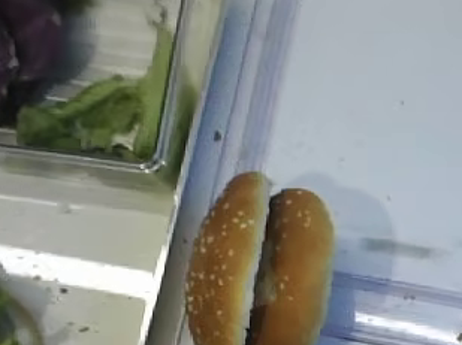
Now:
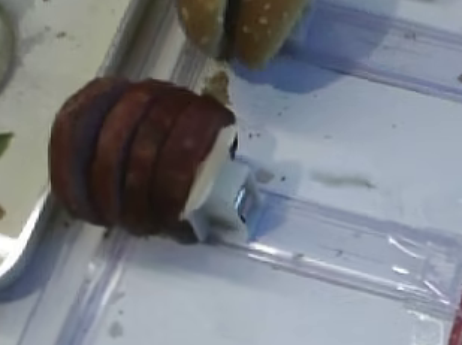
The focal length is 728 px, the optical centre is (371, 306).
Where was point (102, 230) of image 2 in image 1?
out of view
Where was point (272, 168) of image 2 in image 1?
out of view
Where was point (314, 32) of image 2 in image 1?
hidden
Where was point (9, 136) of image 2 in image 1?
out of view
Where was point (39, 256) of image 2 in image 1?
out of view
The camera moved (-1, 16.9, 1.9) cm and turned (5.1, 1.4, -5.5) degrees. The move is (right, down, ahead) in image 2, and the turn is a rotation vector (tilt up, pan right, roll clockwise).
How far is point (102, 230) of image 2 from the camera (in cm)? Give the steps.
Same point in image 1: out of view, so can't triangulate
Depth by eye ≈ 34.3 cm
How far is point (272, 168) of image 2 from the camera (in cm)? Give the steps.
Same point in image 1: out of view, so can't triangulate
Depth by eye ≈ 35.3 cm
